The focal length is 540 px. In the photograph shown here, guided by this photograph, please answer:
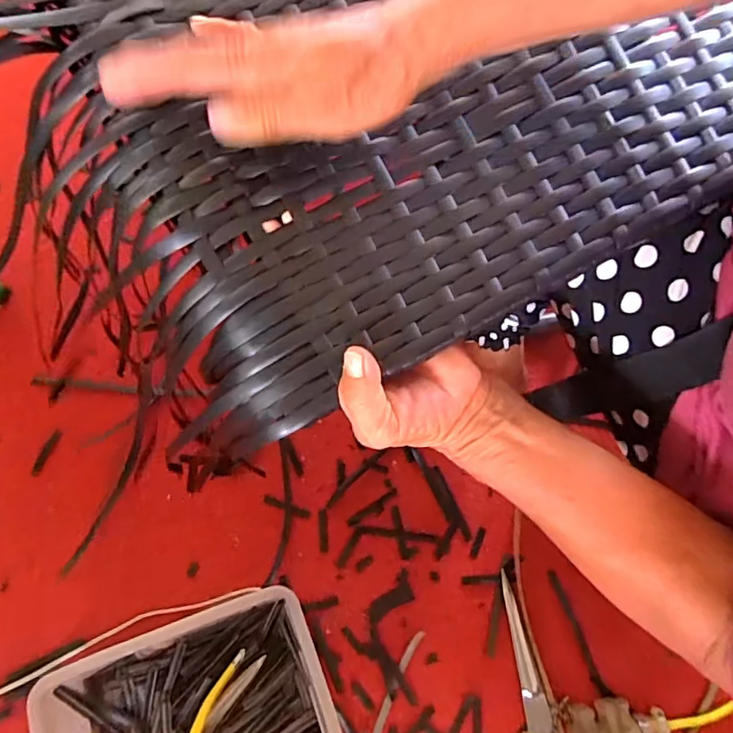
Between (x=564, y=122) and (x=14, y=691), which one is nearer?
(x=564, y=122)

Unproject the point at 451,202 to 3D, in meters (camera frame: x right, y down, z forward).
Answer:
(0.048, -0.095, 0.310)

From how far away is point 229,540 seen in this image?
66.8 centimetres

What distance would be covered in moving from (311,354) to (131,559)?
0.481m

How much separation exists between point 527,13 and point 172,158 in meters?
0.192

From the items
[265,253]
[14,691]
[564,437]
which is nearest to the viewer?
[265,253]

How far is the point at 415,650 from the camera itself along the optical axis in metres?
0.619

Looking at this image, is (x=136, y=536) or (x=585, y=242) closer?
(x=585, y=242)

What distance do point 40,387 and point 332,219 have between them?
553 millimetres

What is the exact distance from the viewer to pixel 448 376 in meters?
0.321

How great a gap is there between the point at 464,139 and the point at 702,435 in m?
0.235

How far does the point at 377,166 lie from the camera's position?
308 millimetres

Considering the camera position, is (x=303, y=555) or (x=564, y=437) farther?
(x=303, y=555)

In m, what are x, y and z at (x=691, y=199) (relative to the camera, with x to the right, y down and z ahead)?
(0.194, -0.101, 0.327)

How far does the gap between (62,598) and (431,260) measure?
23.11 inches

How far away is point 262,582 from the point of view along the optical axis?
0.640 meters

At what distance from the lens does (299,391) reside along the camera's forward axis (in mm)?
288

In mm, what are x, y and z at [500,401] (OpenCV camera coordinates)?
(81, 20, 332)

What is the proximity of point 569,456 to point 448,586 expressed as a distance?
38.6 centimetres

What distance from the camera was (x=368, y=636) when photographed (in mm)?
626

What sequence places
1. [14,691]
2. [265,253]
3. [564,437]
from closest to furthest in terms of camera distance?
[265,253] < [564,437] < [14,691]

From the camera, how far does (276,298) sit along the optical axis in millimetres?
291

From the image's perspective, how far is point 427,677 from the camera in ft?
2.025
